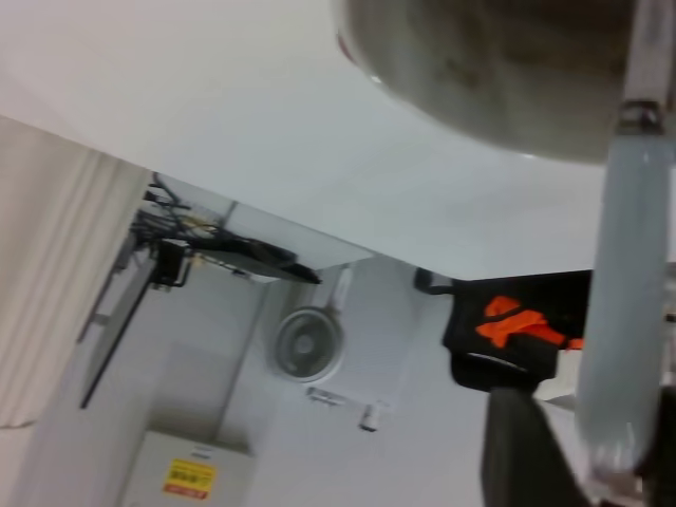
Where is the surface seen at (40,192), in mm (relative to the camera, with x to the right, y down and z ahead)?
(-308, -70, 685)

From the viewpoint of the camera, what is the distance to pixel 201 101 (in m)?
0.451

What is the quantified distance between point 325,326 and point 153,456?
103.1cm

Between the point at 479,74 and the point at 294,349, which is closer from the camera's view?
the point at 479,74

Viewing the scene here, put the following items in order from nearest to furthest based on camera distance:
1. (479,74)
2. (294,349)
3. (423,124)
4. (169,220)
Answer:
(479,74) → (423,124) → (169,220) → (294,349)

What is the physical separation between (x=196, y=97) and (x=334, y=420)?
262.8 centimetres

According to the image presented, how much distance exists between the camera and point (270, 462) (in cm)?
289.3

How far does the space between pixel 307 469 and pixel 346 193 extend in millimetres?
2564

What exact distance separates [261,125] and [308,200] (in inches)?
6.78

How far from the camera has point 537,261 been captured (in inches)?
22.82

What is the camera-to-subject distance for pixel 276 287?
289.8 cm

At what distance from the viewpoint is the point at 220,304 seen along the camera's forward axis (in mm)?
2843

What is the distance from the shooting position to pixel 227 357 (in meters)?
2.855

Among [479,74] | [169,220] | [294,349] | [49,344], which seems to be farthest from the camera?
[294,349]

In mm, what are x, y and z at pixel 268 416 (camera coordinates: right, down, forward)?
(-285, 708, 2889)

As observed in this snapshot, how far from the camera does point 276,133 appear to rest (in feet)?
1.530

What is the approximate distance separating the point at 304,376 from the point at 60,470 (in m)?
1.164

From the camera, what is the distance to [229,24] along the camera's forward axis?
1.077 feet

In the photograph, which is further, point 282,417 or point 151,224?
point 282,417

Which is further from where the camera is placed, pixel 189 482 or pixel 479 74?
pixel 189 482

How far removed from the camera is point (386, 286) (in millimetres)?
2632

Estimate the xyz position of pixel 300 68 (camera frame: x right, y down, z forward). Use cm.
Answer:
(-1.7, -10.4, 35.0)

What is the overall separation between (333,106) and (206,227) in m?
1.181
